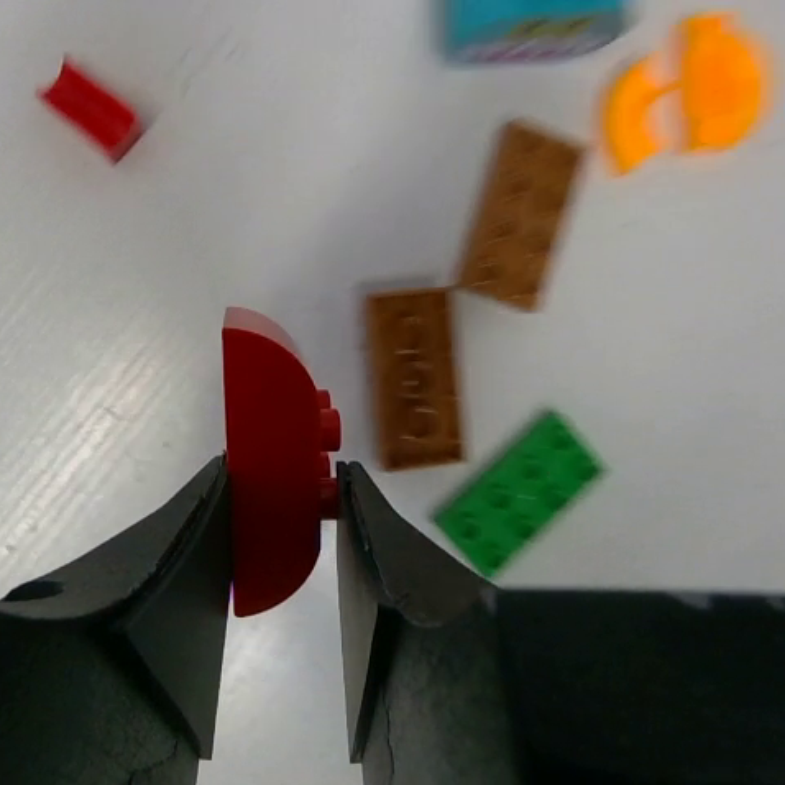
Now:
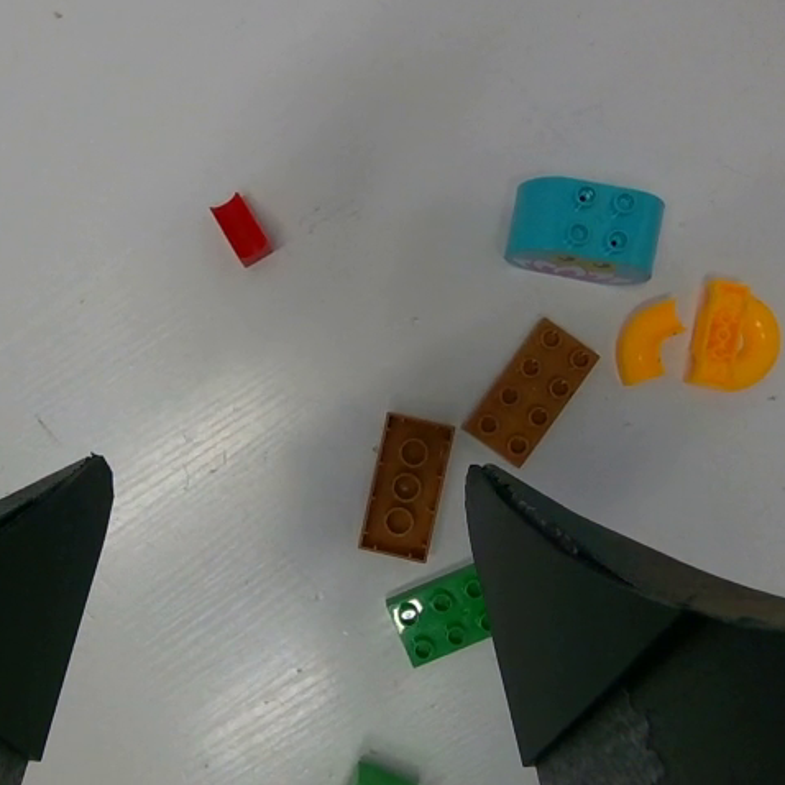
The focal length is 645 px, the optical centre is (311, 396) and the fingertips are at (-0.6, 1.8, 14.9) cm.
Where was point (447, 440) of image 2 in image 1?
[443, 307]
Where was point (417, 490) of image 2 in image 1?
[428, 378]
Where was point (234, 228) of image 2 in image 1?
[84, 112]
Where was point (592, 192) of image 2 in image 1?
out of view
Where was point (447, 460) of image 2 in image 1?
[450, 331]
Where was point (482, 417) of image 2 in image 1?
[479, 265]
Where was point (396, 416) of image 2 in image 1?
[377, 297]
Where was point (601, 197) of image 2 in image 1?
out of view
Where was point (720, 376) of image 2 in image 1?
[719, 133]
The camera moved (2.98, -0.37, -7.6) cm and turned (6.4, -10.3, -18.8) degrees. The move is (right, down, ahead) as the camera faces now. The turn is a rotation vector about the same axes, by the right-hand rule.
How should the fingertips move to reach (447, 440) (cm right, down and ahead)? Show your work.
Match in image 1: (443, 307)
Lens distortion: small
With the camera's turn undone = (443, 307) rotated by (-6.4, 10.3, 18.8) degrees = (578, 445)
Disparity in x = 578 − 447 = 131 px
Pixels from centre = 578 − 311 = 267 px
Depth = (focal length × move right − pixels from centre × move ahead) ÷ disparity = (645 × 2.98 − 267 × (-7.6)) ÷ 131 = (1922.1 − (-2029.2)) ÷ 131 = 3951.3 ÷ 131 = 30.2 cm
Right of the camera = (x − centre x) × depth ÷ focal length = (447 − 311) × 30.2 ÷ 645 = 6.4 cm
Down from the camera = (y − centre y) × depth ÷ focal length = (440 − 396) × 30.2 ÷ 645 = 2.1 cm
Offset = (right, down, depth) − fingertips = (6.4, 2.1, 30.2) − (-0.6, 1.8, 14.9) = (7.0, 0.3, 15.3) cm
Between the fingers? no
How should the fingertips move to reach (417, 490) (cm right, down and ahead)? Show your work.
Match in image 1: (428, 378)
Lens distortion: small
With the camera's turn undone = (428, 378) rotated by (-6.4, 10.3, 18.8) degrees = (540, 511)
Disparity in x = 540 − 417 = 123 px
Pixels from centre = 540 − 311 = 229 px
Depth = (focal length × move right − pixels from centre × move ahead) ÷ disparity = (645 × 2.98 − 229 × (-7.6)) ÷ 123 = (1922.1 − (-1740.4)) ÷ 123 = 3662.5 ÷ 123 = 29.8 cm
Right of the camera = (x − centre x) × depth ÷ focal length = (417 − 311) × 29.8 ÷ 645 = 4.9 cm
Down from the camera = (y − centre y) × depth ÷ focal length = (490 − 396) × 29.8 ÷ 645 = 4.3 cm
Offset = (right, down, depth) − fingertips = (4.9, 4.3, 29.8) − (-0.6, 1.8, 14.9) = (5.5, 2.5, 14.9) cm
Between the fingers? no
